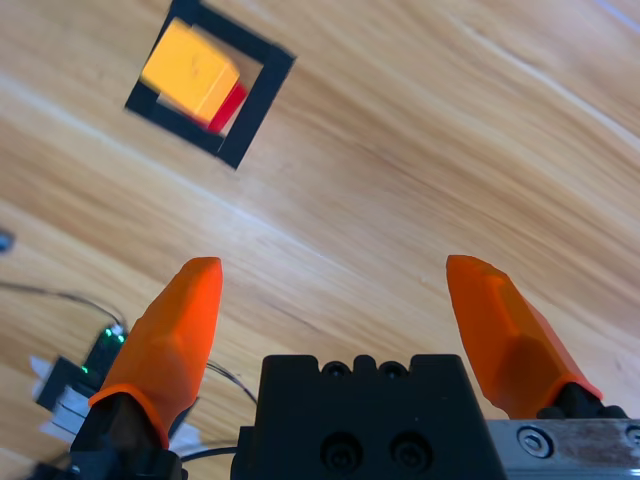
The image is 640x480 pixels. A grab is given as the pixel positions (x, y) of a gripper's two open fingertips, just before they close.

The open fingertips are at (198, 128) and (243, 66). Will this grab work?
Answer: Yes

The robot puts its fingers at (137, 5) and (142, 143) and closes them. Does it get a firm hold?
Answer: No

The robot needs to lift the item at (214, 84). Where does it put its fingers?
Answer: [[161, 128], [221, 18]]

